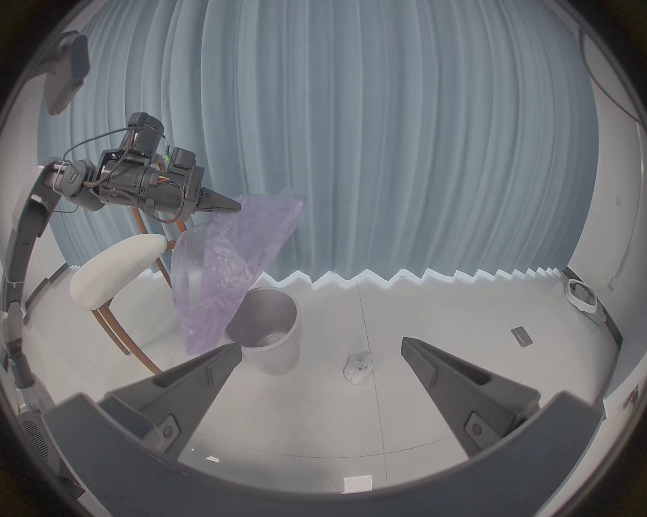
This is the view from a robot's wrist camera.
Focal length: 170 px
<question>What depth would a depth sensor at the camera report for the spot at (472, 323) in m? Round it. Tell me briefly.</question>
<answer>Roughly 0.58 meters from the viewpoint.</answer>
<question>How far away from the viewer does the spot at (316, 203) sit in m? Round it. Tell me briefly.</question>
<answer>Somewhere near 0.66 meters.</answer>
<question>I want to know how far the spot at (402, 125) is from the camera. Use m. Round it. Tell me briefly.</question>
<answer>Maybe 0.51 meters.</answer>
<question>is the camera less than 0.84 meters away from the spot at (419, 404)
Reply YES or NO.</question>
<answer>YES</answer>
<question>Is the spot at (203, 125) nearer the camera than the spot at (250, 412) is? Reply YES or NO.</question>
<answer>NO</answer>
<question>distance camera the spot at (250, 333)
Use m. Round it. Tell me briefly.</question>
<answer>I'd say 0.55 meters.</answer>
